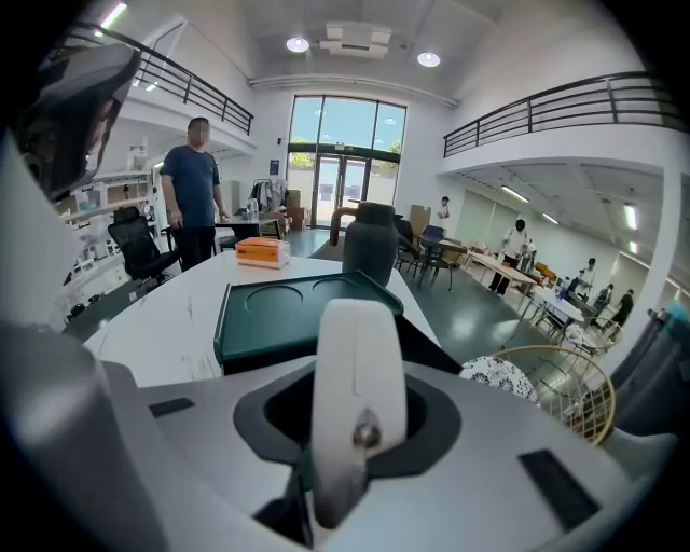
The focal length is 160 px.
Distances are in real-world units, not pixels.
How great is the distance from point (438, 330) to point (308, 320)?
62.90 inches

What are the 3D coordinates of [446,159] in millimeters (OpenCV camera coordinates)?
(2684, -3229, 3499)

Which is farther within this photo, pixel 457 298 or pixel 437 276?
pixel 437 276

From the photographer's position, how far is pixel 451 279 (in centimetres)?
257.3

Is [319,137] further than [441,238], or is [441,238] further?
[319,137]

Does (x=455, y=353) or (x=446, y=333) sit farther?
(x=446, y=333)

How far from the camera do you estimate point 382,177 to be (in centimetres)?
430.3

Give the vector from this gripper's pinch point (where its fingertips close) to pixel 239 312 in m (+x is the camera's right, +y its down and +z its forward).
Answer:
(-0.135, -0.007, 0.079)

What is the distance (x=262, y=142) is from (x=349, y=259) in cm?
548.6

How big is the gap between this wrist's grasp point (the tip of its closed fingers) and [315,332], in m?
0.081

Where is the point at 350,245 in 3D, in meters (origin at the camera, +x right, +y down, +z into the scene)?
(0.004, -0.073, 0.379)

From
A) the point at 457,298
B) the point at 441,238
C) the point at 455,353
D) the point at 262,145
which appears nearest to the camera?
the point at 455,353

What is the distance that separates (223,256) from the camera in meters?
0.522

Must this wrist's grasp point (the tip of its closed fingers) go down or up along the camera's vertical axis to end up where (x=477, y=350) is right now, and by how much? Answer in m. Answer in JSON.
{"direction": "down", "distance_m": 0.635}

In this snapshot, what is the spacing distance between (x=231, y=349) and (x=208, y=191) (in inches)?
61.62

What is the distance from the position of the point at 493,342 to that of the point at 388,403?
6.686 feet

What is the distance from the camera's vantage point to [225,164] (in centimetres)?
362.5

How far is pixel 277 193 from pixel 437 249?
164.34 inches

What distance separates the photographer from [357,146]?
385.2 cm

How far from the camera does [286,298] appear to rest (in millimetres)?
231

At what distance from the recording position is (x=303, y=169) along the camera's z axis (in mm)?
4110

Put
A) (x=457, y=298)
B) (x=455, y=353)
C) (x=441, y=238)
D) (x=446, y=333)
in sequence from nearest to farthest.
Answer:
(x=455, y=353) → (x=446, y=333) → (x=457, y=298) → (x=441, y=238)

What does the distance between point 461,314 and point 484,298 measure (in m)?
0.983

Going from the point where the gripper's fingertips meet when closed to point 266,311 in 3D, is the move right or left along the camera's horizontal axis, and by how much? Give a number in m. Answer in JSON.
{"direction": "left", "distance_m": 0.101}

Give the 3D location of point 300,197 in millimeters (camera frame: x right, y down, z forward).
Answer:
(-1403, -2256, 4299)

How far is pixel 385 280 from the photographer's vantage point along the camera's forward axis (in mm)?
405

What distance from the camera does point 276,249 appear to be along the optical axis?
446mm
